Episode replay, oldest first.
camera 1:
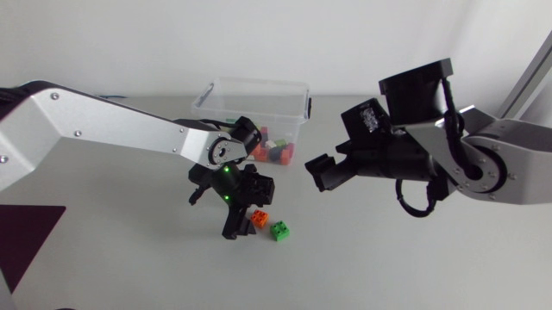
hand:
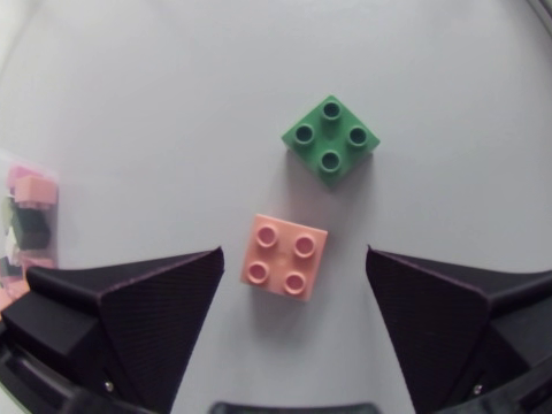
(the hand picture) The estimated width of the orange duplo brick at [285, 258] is 30 millimetres.
